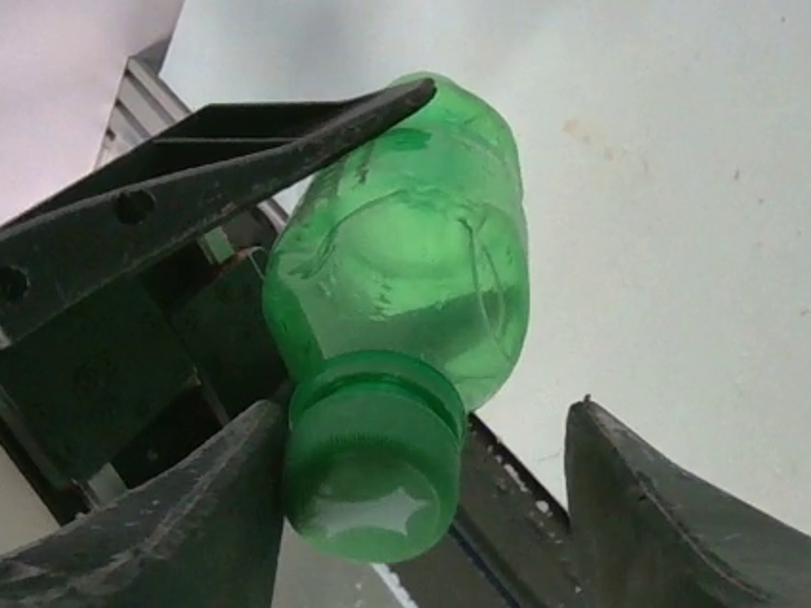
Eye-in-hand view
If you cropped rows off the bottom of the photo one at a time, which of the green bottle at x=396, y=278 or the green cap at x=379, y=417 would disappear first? the green cap
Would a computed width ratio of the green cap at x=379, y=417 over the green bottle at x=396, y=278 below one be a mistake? no
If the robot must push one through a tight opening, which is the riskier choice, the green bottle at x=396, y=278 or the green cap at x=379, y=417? the green bottle
